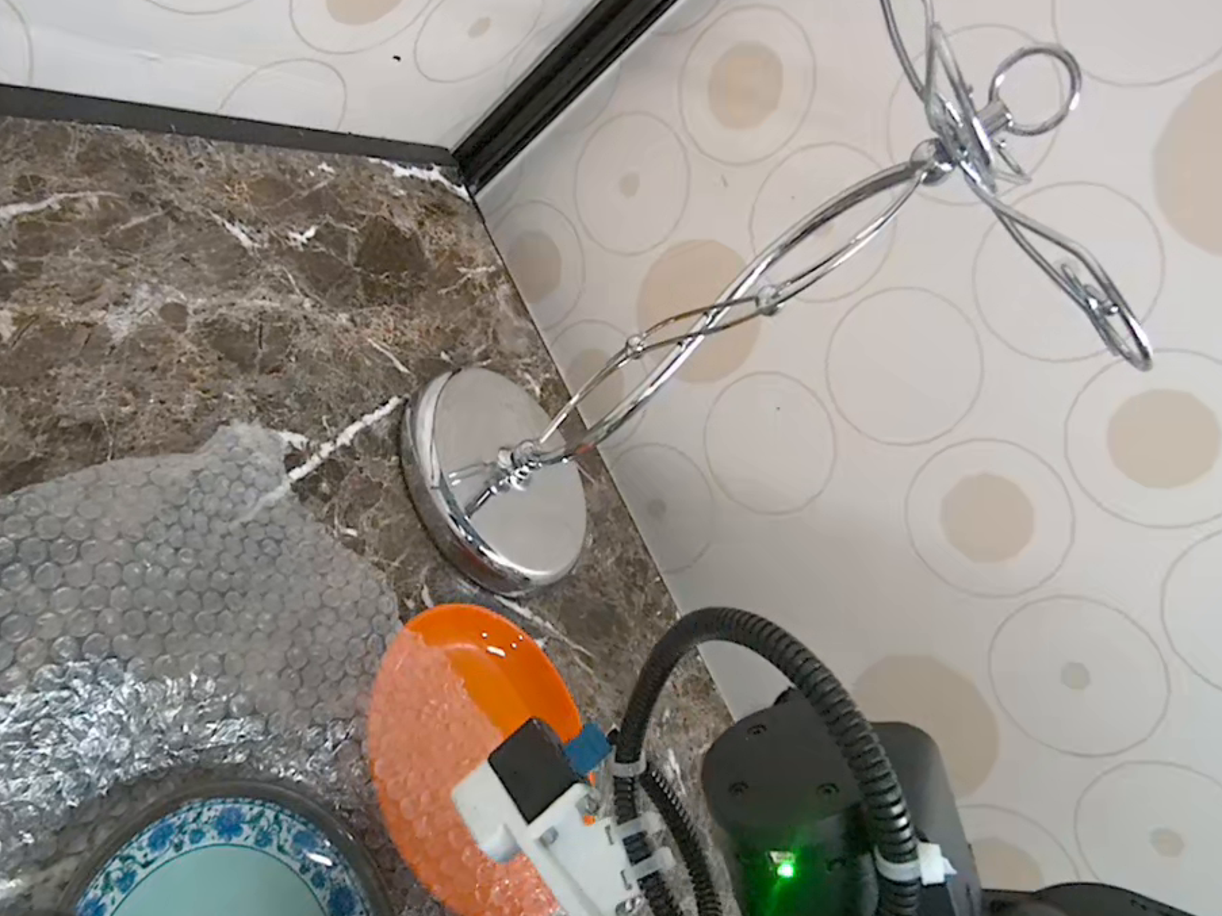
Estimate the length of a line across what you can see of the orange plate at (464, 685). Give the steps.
True size: about 14.4 cm
Opposite edges: (446, 905), (491, 611)
Size in the image = sqrt((491 - 446)^2 + (905 - 611)^2) = 297 px
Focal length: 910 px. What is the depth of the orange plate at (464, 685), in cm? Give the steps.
Depth = focal length * true size / size in the image = 910 * 14.4 / 297 = 44.1 cm
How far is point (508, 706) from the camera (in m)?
0.500
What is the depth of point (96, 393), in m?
0.414
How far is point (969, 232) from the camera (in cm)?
60.7
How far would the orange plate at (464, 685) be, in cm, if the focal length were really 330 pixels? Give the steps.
Depth = focal length * true size / size in the image = 330 * 14.4 / 297 = 16.0 cm
